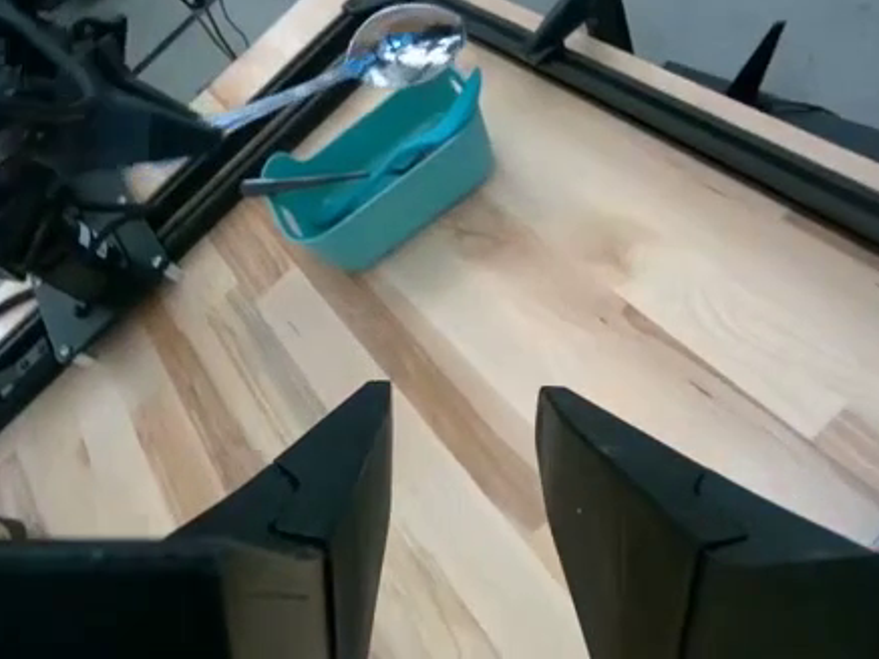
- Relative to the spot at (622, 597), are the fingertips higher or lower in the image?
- higher
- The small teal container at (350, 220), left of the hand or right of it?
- left
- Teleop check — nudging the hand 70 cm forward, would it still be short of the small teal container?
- no
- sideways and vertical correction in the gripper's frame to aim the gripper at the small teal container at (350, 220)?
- left: 4.6 cm and down: 4.3 cm
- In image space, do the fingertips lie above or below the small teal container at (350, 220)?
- below
